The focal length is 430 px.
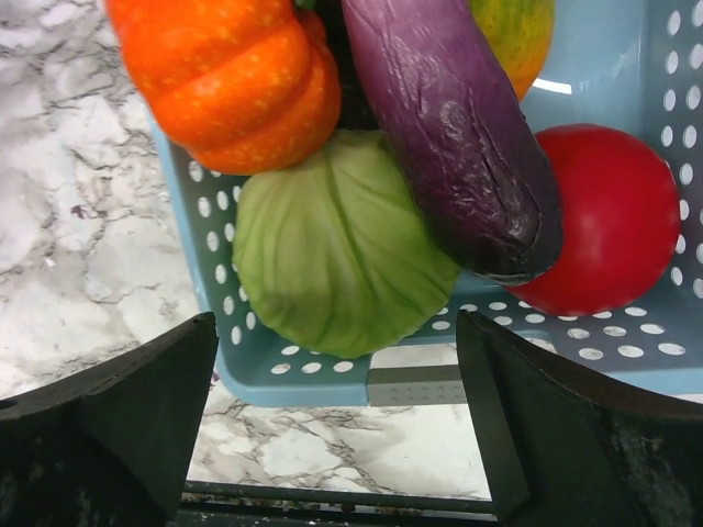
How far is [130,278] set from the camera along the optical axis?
0.279 m

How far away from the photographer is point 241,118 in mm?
122

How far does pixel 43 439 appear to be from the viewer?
0.067 m

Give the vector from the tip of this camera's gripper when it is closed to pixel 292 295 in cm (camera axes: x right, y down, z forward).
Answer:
(-1.7, -0.9, 1.2)

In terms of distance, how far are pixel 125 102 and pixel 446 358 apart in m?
0.224

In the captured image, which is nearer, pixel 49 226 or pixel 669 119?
pixel 669 119

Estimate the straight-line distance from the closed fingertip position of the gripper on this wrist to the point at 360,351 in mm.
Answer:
36

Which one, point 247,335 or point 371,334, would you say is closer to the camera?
point 371,334

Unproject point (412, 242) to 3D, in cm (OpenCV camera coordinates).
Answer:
(2.1, -0.9, 16.0)

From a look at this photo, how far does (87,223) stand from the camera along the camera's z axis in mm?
271

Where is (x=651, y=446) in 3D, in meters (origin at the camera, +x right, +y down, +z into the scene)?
(0.036, 0.022, 0.052)

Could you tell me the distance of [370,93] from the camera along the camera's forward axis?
5.20 inches

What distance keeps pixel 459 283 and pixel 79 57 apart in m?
0.248

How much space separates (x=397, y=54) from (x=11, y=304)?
1.064ft

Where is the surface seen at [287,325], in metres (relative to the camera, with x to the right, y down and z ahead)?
(-0.027, 0.023, 0.171)

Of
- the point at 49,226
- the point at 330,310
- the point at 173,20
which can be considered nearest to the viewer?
the point at 173,20

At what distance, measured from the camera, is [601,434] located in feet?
0.206

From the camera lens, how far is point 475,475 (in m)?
0.286

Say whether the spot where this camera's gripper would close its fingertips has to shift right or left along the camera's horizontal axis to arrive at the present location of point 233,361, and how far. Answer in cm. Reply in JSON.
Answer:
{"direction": "left", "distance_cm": 4.8}

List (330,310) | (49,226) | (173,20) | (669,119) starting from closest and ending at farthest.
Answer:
(173,20)
(330,310)
(669,119)
(49,226)

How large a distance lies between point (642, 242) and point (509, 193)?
0.067 m

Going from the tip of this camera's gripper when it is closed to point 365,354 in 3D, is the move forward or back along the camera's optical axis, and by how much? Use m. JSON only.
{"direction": "forward", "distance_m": 0.047}

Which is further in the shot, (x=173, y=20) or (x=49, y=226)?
(x=49, y=226)

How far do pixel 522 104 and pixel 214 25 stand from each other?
0.513ft

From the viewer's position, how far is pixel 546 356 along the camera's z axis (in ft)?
0.323

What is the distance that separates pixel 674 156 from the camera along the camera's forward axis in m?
0.181

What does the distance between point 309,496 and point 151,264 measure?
0.200 meters
